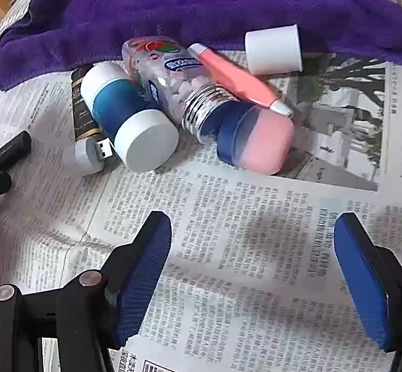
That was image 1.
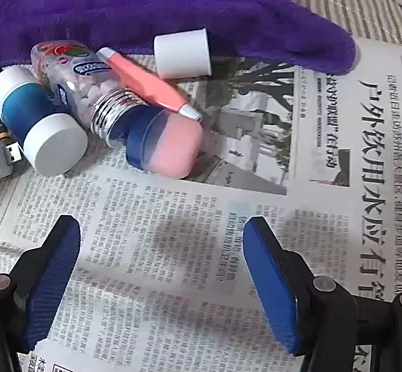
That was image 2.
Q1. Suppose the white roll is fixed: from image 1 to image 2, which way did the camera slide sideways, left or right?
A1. right

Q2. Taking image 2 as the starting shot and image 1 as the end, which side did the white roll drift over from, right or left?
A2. left

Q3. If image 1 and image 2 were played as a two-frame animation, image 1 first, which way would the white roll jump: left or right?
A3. left

